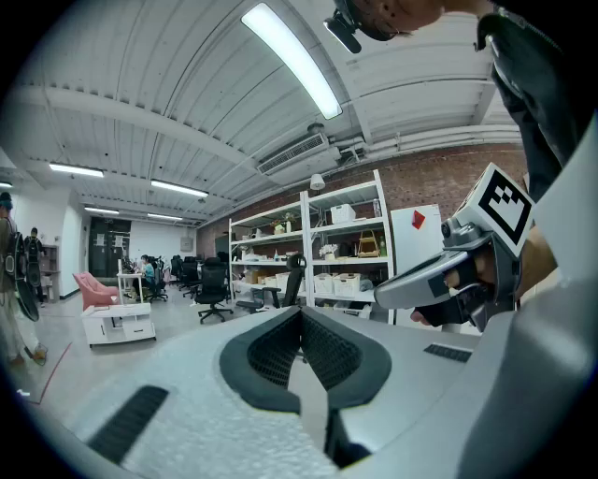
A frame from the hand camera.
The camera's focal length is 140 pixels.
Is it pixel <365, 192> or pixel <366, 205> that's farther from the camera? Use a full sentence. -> Of the pair pixel <365, 192> and pixel <366, 205>, the one farther out is pixel <366, 205>.
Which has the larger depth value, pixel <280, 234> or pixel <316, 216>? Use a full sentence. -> Of pixel <280, 234> and pixel <316, 216>, the more distant from the viewpoint is pixel <316, 216>.
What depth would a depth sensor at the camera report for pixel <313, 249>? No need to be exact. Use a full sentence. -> The estimated depth of pixel <313, 249> from the camera is 250 cm.
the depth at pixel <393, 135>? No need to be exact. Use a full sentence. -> The camera depth at pixel <393, 135> is 178 cm.
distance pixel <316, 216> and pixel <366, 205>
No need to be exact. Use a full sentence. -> The estimated distance from pixel <366, 205> to pixel <316, 216> is 88 cm.
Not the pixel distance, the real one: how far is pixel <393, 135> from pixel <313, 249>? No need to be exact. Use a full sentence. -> From pixel <393, 135> to pixel <313, 249> it is 245 cm.
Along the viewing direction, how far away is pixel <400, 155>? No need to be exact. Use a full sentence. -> From the look of it, pixel <400, 155> is 180 cm from the camera.
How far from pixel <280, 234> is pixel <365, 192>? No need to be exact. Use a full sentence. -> Going straight from pixel <365, 192> to pixel <280, 234> covers 135 cm.
